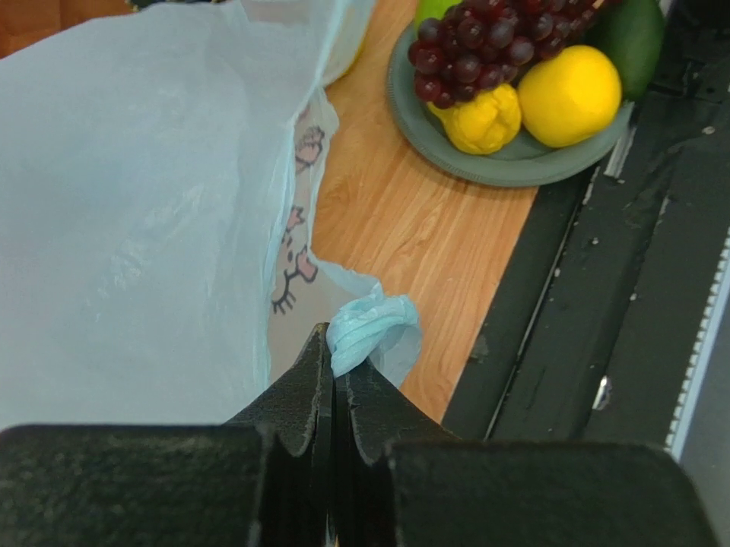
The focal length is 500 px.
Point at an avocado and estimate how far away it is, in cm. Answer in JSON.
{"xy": [626, 35], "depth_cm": 39.5}
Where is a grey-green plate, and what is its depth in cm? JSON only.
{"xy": [528, 164], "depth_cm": 42.7}
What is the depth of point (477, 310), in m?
0.41
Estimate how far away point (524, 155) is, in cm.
43.5
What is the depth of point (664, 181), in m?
0.43
